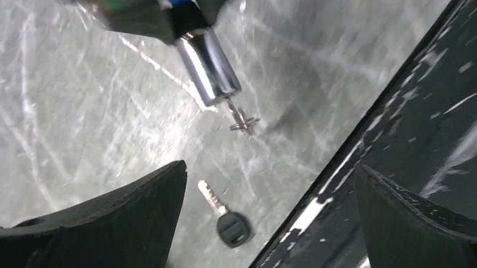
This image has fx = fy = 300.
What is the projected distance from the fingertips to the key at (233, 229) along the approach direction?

17 mm

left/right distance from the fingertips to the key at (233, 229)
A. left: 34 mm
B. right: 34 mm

A.

